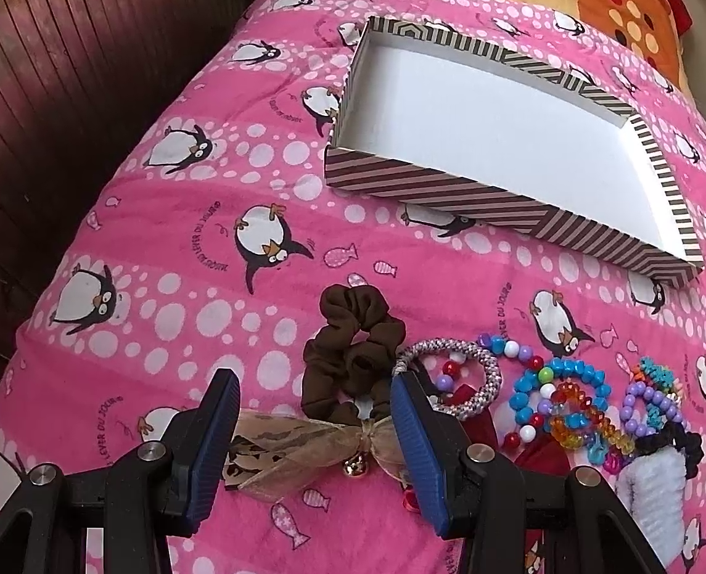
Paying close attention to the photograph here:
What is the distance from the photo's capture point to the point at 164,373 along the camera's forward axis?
179 millimetres

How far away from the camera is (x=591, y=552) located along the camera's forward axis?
48 millimetres

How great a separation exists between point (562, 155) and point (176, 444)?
36.3 cm

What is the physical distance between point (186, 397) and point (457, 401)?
0.435 ft

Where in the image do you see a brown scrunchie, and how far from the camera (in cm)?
[349,344], 17.5 cm

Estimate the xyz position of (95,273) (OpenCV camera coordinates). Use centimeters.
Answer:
(-16.1, -0.9, 20.0)

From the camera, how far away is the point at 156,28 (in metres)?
0.363

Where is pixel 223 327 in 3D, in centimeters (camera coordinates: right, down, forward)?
(-7.0, 2.2, 19.6)

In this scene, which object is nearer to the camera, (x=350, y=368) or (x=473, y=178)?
(x=350, y=368)

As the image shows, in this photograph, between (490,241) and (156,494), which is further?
(490,241)

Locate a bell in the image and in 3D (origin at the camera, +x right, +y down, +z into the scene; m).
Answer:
(356, 465), at (0.003, 0.084, 0.166)

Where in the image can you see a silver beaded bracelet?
[467,381]

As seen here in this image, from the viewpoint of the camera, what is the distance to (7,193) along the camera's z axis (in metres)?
0.230

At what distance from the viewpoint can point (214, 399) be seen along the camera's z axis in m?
0.095

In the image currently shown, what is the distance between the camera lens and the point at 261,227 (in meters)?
0.229

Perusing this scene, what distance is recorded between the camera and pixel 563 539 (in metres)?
0.058

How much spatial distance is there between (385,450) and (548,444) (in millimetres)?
97

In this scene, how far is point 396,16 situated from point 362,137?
246mm

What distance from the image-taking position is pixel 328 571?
14.5 centimetres

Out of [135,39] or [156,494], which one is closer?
[156,494]
